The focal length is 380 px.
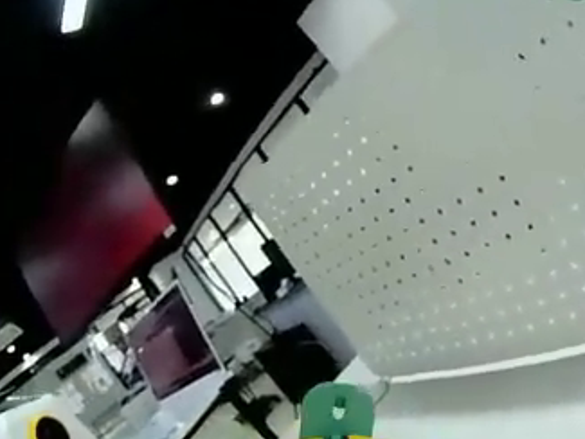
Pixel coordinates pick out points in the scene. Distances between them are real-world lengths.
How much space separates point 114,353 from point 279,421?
3.827 m

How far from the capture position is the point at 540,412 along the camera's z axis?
0.264 meters

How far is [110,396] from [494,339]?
619.2cm

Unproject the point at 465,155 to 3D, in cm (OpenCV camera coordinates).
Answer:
(15.2, -6.0, 31.3)

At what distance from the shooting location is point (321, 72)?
3.885 metres

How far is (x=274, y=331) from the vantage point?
2.880 metres

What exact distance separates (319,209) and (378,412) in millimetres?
296

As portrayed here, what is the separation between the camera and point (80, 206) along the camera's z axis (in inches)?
30.95

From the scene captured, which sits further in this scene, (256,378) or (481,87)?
(256,378)

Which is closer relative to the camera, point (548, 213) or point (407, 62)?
point (548, 213)

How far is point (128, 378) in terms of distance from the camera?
15.505 ft

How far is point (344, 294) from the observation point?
1.702 feet

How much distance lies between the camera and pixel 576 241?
0.264 meters

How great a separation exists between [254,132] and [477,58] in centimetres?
478.9

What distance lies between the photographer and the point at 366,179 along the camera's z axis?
0.404m

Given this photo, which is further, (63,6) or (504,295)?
(63,6)

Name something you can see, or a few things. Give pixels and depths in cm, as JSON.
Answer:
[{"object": "green hook", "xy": [337, 414], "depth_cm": 11.6}]

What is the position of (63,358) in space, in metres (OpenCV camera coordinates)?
(-3.827, 2.133, 5.137)
